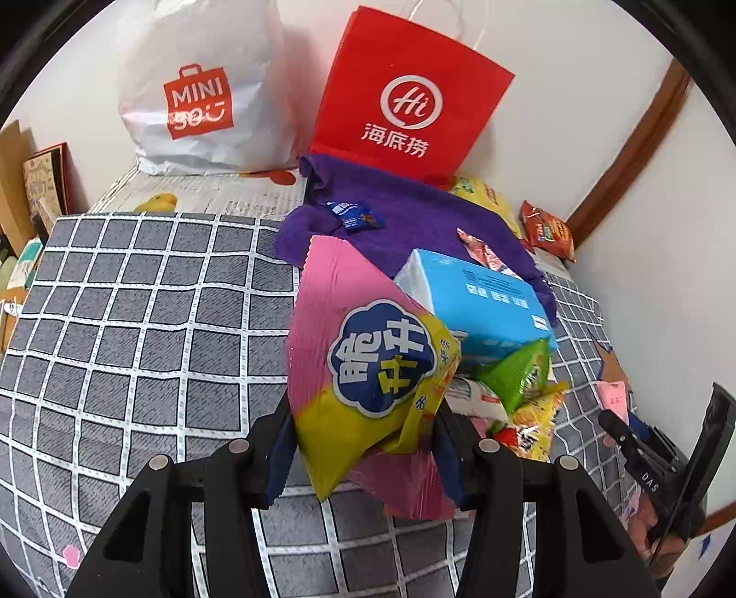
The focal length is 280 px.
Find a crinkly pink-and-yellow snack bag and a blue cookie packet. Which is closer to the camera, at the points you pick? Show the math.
Crinkly pink-and-yellow snack bag: at (371, 364), depth ≈ 8.8 cm
Blue cookie packet: at (356, 216), depth ≈ 30.0 cm
Compare the depths: 8.8 < 30.0
Closer: crinkly pink-and-yellow snack bag
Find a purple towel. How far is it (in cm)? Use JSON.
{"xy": [422, 216], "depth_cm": 38.7}
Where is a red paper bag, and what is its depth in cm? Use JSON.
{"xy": [410, 98], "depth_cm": 28.7}
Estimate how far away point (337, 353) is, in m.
0.09
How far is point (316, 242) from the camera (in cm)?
10.5
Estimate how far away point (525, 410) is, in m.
0.20
